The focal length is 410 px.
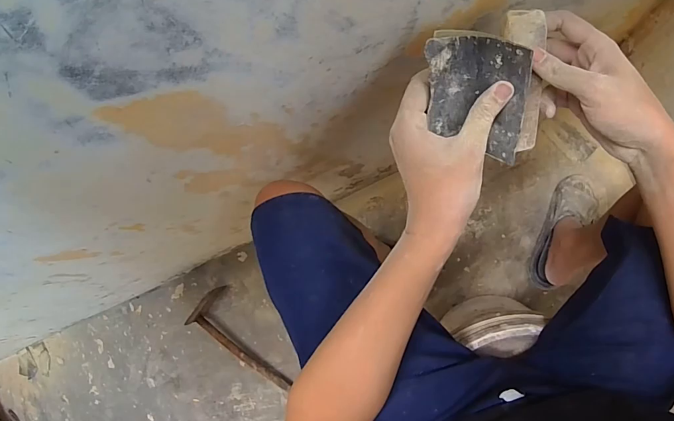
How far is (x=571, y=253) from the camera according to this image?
64.6 cm

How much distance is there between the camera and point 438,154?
30.0 cm

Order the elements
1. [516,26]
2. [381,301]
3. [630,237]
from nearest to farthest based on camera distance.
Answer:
[516,26]
[381,301]
[630,237]

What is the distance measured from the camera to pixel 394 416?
412 millimetres

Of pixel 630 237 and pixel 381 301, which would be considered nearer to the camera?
pixel 381 301

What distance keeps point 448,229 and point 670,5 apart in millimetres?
490

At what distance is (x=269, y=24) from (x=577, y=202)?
2.503 feet

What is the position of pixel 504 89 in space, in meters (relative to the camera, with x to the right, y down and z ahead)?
(0.130, -0.095, 0.292)

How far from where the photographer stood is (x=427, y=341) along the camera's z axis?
1.508 ft

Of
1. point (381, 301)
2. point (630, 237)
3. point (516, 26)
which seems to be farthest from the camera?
point (630, 237)

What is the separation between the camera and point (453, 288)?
2.943 feet

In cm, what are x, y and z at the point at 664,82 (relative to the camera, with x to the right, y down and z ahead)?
(53.9, -20.5, 49.5)

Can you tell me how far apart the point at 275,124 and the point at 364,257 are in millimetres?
175

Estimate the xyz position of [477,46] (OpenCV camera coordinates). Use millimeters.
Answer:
(108, -130, 291)

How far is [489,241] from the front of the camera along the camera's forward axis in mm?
873

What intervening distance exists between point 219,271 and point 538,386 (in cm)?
84.0

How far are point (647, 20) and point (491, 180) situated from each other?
492mm

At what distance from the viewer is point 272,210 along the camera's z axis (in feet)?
1.412

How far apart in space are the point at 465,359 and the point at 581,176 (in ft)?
1.875

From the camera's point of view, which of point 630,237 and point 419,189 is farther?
point 630,237

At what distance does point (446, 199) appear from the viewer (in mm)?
298

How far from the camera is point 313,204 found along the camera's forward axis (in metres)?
0.431
